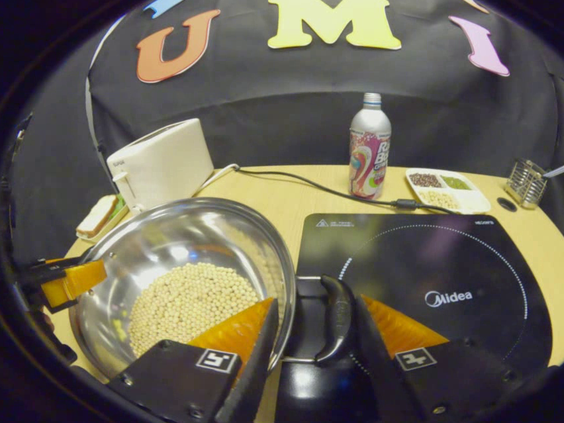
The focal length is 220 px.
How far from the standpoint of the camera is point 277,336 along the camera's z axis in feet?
0.369

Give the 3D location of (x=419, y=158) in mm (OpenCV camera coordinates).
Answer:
(397, -185, 513)

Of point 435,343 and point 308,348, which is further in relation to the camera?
point 308,348

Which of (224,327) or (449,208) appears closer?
(224,327)

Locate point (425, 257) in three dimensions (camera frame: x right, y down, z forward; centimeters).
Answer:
(14.1, 5.2, 17.1)

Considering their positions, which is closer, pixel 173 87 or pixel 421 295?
pixel 421 295

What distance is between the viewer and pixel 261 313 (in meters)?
0.122

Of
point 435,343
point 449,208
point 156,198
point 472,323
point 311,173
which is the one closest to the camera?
point 435,343

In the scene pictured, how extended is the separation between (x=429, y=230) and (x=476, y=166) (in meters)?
0.561

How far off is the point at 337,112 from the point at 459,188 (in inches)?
14.39

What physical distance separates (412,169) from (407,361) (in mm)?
459

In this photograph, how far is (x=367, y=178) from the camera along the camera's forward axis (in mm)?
322

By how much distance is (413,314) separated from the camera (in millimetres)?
128

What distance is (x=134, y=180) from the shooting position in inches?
11.17

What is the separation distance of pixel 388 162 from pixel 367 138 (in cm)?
32.7

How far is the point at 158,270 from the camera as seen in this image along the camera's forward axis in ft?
0.769

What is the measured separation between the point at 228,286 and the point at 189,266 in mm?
67

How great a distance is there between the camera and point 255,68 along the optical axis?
436mm

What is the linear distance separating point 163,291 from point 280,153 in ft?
1.636

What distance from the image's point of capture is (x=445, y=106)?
1.260ft

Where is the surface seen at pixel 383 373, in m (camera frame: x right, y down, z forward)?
(0.039, 0.077, 0.055)

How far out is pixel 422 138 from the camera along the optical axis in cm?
47.2

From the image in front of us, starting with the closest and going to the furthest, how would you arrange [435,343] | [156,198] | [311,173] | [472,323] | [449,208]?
[435,343]
[472,323]
[449,208]
[156,198]
[311,173]
